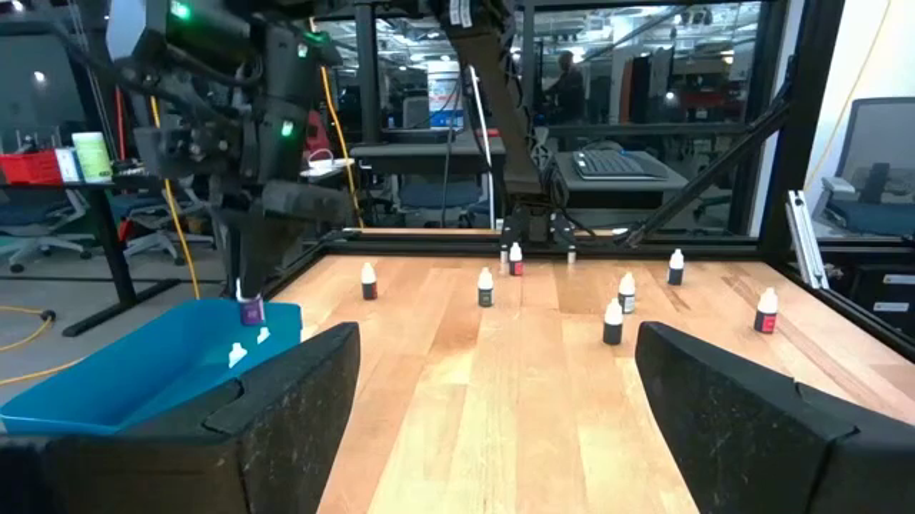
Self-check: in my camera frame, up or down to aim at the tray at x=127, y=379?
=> Down
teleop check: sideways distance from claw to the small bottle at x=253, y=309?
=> 186 mm to the left
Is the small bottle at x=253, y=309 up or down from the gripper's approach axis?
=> Down
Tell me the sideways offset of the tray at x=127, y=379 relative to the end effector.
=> 293 mm to the left
